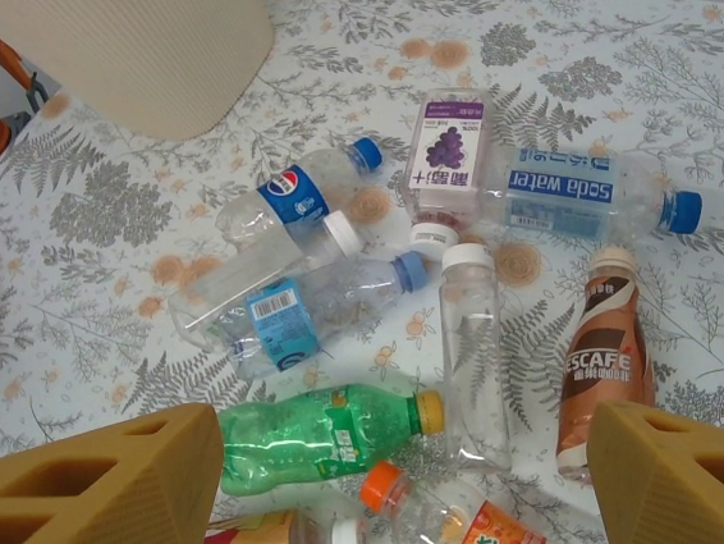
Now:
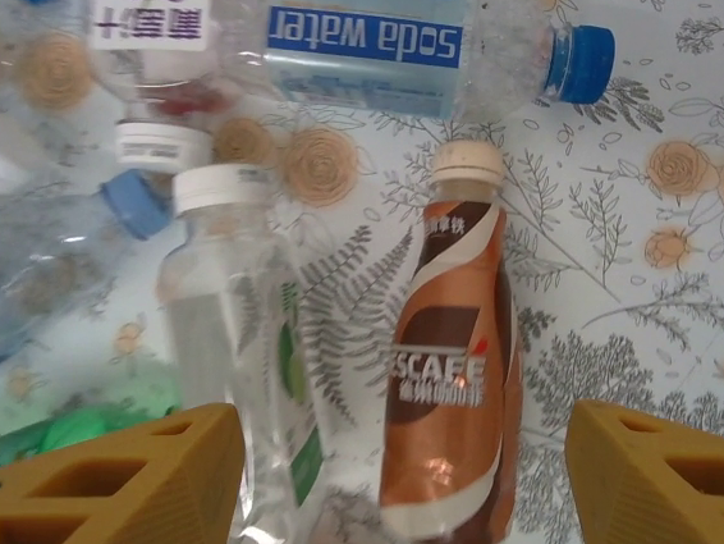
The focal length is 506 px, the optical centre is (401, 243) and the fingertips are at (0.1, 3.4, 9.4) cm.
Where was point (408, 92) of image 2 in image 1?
[581, 215]
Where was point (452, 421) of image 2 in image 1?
[609, 390]
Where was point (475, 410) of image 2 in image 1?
[625, 384]
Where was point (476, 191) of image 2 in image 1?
[620, 273]
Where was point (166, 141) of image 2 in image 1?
[441, 233]
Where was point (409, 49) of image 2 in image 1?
[584, 192]
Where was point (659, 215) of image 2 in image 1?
out of view
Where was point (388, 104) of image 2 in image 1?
[566, 224]
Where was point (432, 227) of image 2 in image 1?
[592, 291]
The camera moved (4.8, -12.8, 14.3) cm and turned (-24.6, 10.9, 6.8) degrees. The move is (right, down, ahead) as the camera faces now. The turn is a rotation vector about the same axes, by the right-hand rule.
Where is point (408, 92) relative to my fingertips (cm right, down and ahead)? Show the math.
Match in image 1: (581, 215)
Lens distortion: small
Without the rotation = (581, 215) rotated by (24.6, -10.9, -6.8) degrees = (475, -34)
Parallax in y = -34 - 92 = -126 px
Pixels from centre = -34 - 243 = -277 px
Depth = (focal length * move down - pixels from centre * move ahead) / parallax = (506 * (-12.8) - (-277) * 14.3) / (-126) = (-6476.8 - (-3961.1)) / (-126) = -2515.7 / (-126) = 20.0 cm
Right of the camera = (x - centre x) * depth / focal length = (408 - 401) * 20.0 / 506 = 0.3 cm
Down from the camera = (y - centre y) * depth / focal length = (92 - 243) * 20.0 / 506 = -6.0 cm
Offset = (right, down, depth) - fingertips = (0.3, -6.0, 20.0) - (0.1, 3.4, 9.4) = (0.2, -9.4, 10.6) cm
If I closed now, would that point be between the fingertips? no
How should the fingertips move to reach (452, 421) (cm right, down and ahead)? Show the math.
Match in image 1: (609, 390)
Lens distortion: small
Without the rotation = (609, 390) rotated by (24.6, -10.9, -6.8) degrees = (502, 148)
Parallax in y = 148 - 421 = -273 px
Pixels from centre = 148 - 243 = -95 px
Depth = (focal length * move down - pixels from centre * move ahead) / parallax = (506 * (-12.8) - (-95) * 14.3) / (-273) = (-6476.8 - (-1358.5)) / (-273) = -5118.3 / (-273) = 18.7 cm
Right of the camera = (x - centre x) * depth / focal length = (452 - 401) * 18.7 / 506 = 1.9 cm
Down from the camera = (y - centre y) * depth / focal length = (421 - 243) * 18.7 / 506 = 6.6 cm
Offset = (right, down, depth) - fingertips = (1.9, 6.6, 18.7) - (0.1, 3.4, 9.4) = (1.8, 3.2, 9.3) cm
If I closed now, would that point be between the fingertips? no
